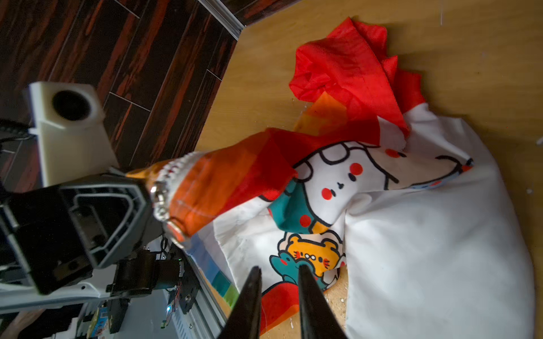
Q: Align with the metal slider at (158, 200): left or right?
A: The answer is left.
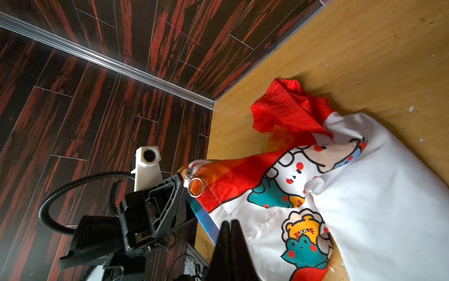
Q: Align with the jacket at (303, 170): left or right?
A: The answer is right.
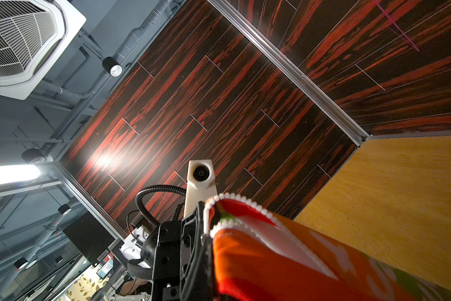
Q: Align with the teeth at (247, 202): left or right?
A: The answer is right.
